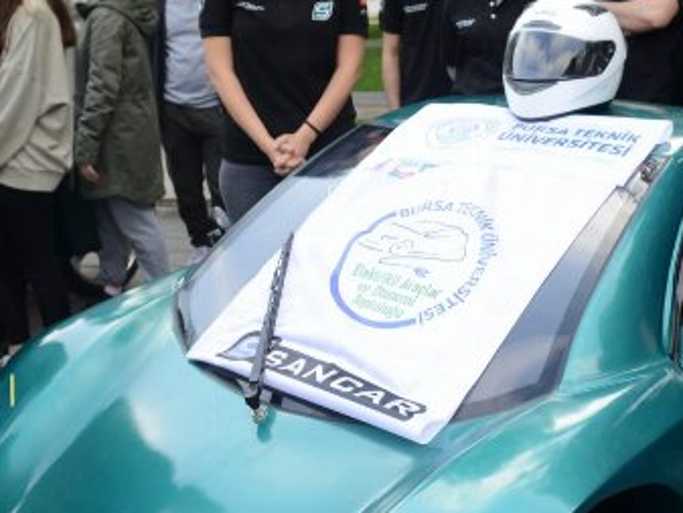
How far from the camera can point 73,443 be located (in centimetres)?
251

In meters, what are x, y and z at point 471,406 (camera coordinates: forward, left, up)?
(2.28, -0.27, -0.32)

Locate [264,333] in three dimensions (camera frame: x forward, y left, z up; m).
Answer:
(2.55, 0.17, -0.18)

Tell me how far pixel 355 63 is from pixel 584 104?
1.83m

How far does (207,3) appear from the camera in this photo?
4613 millimetres

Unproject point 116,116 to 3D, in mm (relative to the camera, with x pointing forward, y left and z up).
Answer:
(5358, 1076, 677)

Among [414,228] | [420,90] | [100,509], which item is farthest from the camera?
[420,90]

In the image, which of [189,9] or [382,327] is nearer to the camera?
[382,327]

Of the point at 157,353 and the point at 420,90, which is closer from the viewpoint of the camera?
the point at 157,353

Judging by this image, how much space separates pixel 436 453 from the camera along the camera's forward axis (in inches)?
85.7

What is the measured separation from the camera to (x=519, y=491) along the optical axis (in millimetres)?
1998

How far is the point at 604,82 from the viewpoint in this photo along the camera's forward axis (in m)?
3.00

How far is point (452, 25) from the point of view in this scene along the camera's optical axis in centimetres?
472

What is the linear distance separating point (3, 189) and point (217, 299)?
2367 millimetres

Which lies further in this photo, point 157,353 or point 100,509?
point 157,353

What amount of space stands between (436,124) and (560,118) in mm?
361

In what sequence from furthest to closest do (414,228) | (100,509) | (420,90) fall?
(420,90), (414,228), (100,509)

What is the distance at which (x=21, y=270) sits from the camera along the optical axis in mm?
5087

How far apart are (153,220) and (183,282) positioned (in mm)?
2661

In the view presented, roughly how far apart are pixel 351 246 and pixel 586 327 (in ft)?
2.15

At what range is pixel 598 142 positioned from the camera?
2.77m

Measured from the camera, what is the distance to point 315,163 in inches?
129

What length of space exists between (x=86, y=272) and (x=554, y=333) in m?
4.89
